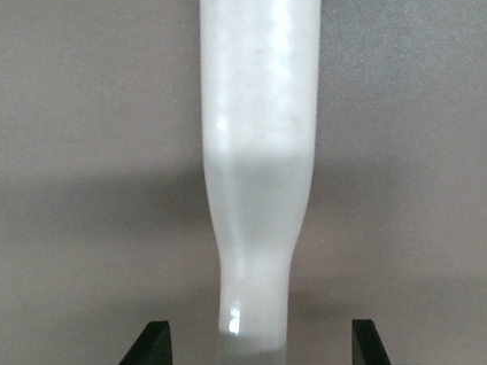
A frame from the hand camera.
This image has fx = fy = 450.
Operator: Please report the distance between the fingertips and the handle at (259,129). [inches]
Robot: 3.1
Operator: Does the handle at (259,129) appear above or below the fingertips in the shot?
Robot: above
